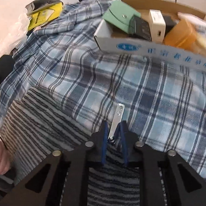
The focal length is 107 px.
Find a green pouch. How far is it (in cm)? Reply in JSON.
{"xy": [119, 18], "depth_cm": 15.9}
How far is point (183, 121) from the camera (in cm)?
11.3
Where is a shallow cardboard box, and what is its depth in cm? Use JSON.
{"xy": [165, 53], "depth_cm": 12.6}
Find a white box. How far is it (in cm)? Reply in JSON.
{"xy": [158, 23], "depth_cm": 12.2}
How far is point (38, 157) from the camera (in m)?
0.10
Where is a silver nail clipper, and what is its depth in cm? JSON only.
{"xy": [117, 119], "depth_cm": 12.7}
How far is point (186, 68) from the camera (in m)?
0.13
